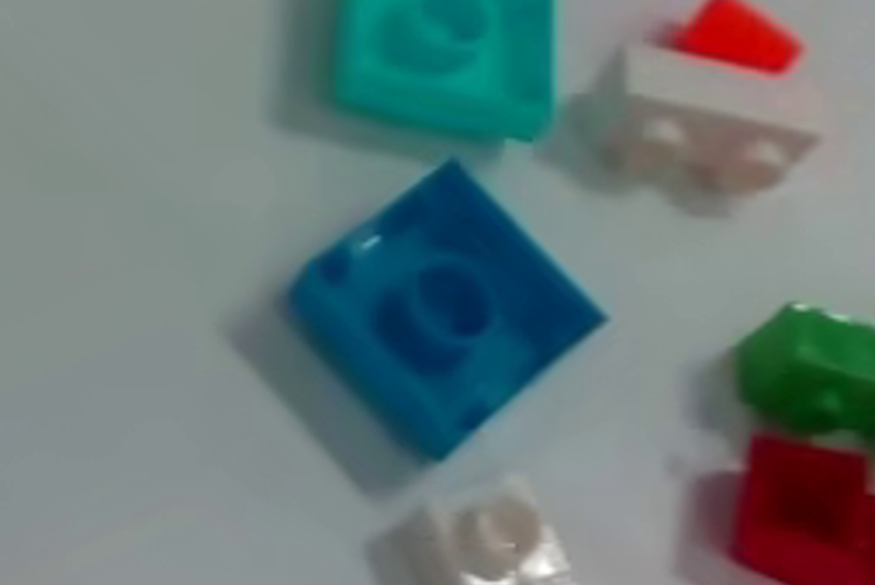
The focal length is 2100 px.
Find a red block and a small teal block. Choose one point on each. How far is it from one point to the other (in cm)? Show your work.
Red block: pixel (731, 32), depth ≈ 32.5 cm
Small teal block: pixel (447, 1), depth ≈ 32.0 cm
Gap across the image ≈ 4.4 cm
Depth gap = 32.5 - 32.0 = 0.5 cm
Distance = √(gap across the image² + depth gap²) = √(4.4² + 0.5²) = 4.4 cm
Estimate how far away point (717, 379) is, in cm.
31.0
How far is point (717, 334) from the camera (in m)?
0.31
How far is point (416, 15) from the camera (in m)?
0.32
